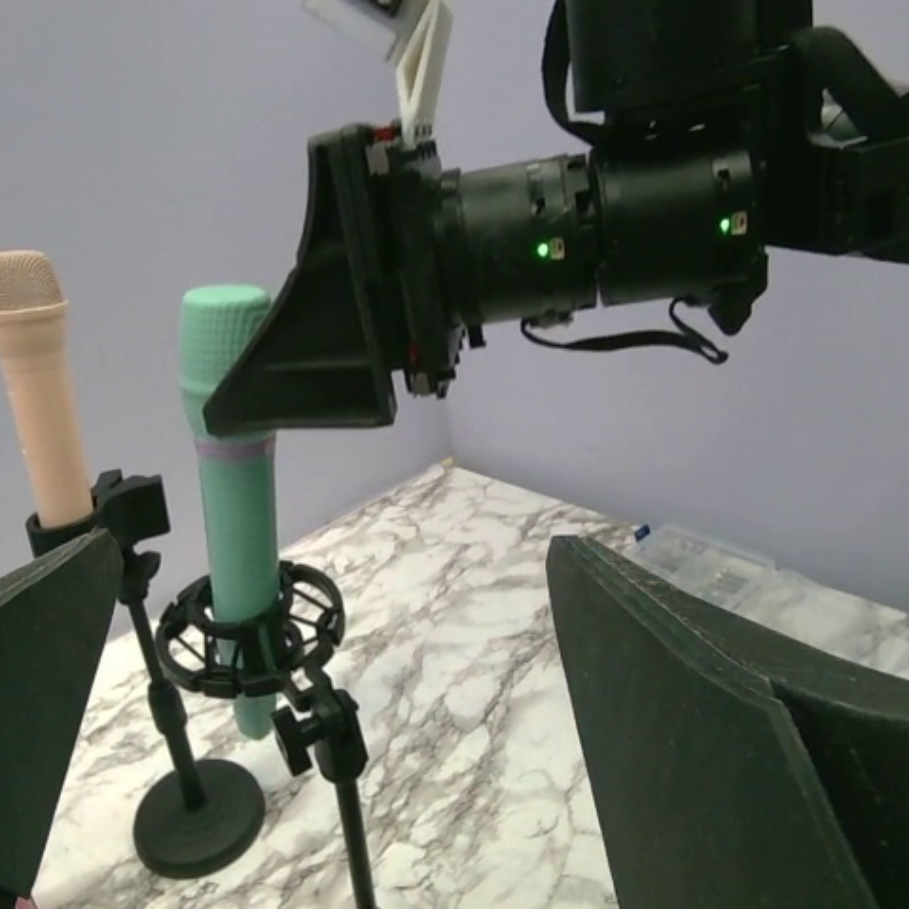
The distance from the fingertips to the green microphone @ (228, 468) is eighteen centimetres.
